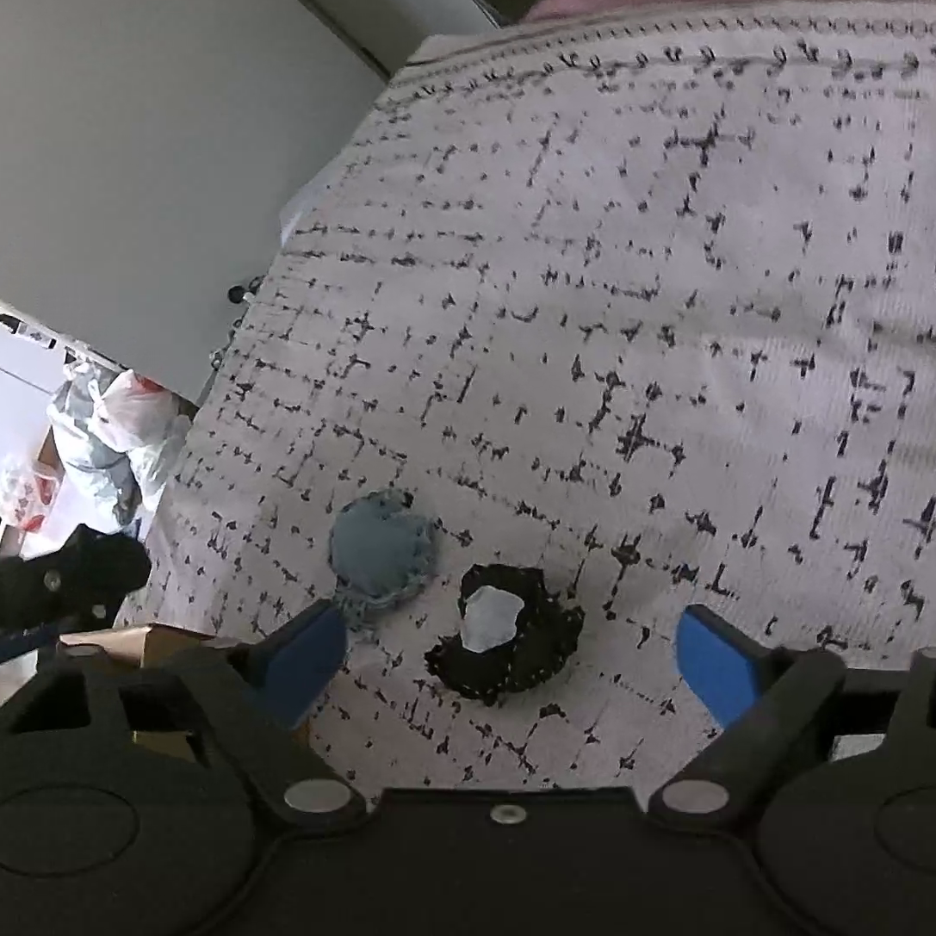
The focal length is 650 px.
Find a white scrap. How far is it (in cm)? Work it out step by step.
Location: (492, 618)
Edge pixels: (481, 652), (499, 589)
Apparent span = √((499 − 481)² + (652 − 589)²) = 66 px
Real span ≈ 2.5 cm
Depth = focal length × real span / apparent span = 650 × 2.5 / 66 = 24.6 cm
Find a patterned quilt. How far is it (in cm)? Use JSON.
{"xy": [835, 320], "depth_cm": 20.8}
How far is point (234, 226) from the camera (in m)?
1.262
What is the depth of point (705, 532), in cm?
21.4
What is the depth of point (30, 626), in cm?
12.5
